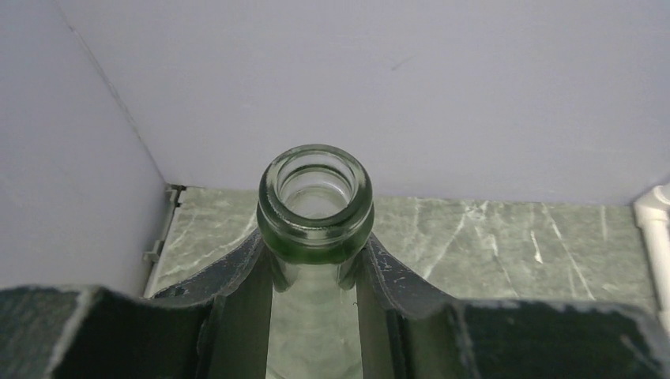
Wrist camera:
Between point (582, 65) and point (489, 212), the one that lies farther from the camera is point (489, 212).
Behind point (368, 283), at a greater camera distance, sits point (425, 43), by 9.1 inches.
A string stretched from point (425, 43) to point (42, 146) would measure 14.0 inches.
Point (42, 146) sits 11.6 inches from the camera.
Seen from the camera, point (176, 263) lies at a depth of 17.5 inches.
